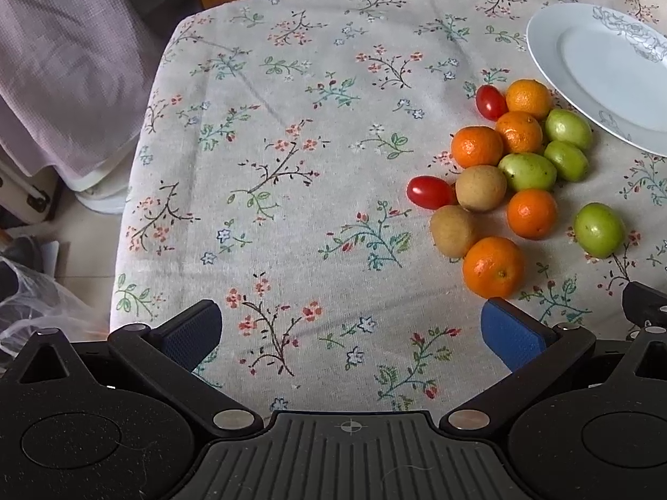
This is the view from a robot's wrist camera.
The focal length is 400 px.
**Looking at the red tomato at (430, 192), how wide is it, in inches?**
It measures about 0.7 inches.

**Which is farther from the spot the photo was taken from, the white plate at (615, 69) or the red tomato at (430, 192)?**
The white plate, I'd say.

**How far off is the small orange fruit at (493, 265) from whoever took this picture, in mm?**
Roughly 185 millimetres from the viewpoint.

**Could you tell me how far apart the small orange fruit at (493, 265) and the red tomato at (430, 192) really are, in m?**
I get 0.059 metres.

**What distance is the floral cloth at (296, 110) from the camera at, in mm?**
The depth is 287 millimetres.

